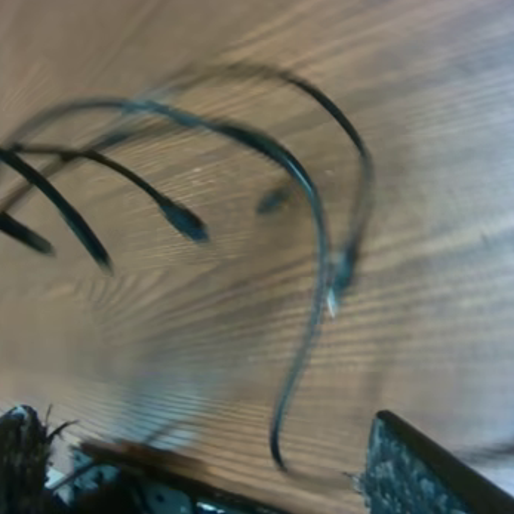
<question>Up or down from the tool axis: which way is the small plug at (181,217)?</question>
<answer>down</answer>
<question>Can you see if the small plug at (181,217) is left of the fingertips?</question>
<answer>yes</answer>
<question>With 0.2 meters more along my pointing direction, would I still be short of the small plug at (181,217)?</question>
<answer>yes</answer>
